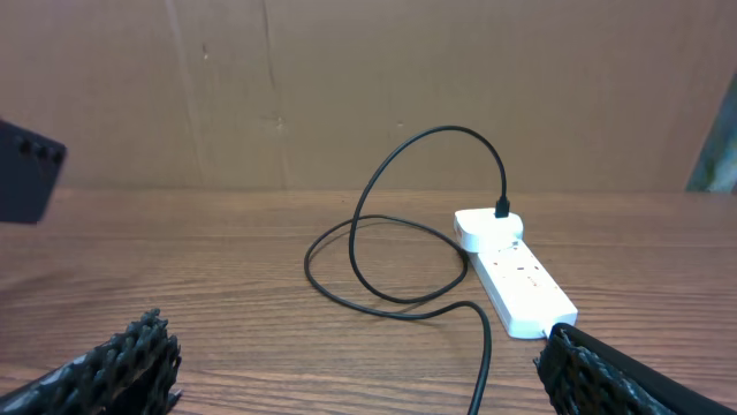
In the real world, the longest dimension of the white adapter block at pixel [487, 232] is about 2.7 in.
